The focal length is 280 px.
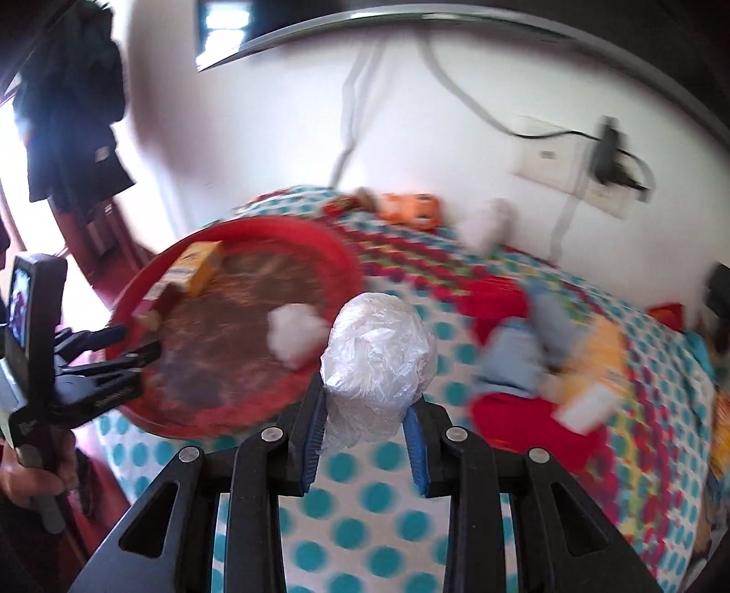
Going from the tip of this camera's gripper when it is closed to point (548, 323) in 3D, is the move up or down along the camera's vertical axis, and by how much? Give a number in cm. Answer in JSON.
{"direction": "up", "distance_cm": 2.3}

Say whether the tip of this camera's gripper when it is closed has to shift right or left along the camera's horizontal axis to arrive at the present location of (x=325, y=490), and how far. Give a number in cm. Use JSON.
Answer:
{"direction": "left", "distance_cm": 2.9}

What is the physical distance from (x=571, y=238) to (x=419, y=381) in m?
0.370

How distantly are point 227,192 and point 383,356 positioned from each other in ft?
2.392

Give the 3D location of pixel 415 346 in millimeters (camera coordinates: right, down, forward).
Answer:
(19, 14, 102)

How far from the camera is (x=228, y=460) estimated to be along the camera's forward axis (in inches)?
2.65

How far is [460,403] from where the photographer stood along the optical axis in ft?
0.721

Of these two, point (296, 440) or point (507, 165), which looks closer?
point (296, 440)

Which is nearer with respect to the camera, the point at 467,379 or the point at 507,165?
the point at 467,379

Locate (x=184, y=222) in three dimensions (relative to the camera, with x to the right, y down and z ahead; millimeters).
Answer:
(-693, -337, 881)

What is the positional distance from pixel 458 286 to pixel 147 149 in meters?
1.193

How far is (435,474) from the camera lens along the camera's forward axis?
6.4cm

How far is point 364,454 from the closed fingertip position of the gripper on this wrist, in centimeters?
9.7

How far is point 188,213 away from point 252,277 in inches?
29.26

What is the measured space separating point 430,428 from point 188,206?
40.40 inches

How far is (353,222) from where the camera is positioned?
1.388ft

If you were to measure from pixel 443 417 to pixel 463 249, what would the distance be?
33.2cm

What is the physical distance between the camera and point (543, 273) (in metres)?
0.338

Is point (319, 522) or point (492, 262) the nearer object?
point (319, 522)

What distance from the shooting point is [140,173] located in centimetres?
85.4

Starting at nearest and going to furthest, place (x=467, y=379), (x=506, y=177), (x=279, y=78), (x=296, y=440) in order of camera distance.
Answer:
(x=296, y=440) < (x=467, y=379) < (x=506, y=177) < (x=279, y=78)

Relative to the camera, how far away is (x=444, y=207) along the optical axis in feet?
1.299

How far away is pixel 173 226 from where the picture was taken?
966mm

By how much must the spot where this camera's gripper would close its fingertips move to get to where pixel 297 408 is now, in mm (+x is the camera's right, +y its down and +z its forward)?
(-24, -3, -38)

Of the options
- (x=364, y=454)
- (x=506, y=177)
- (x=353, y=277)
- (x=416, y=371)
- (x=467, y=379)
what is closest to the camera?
(x=416, y=371)

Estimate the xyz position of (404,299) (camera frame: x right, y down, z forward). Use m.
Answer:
(0.045, -0.012, 0.307)

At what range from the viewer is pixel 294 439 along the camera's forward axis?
7.4 centimetres
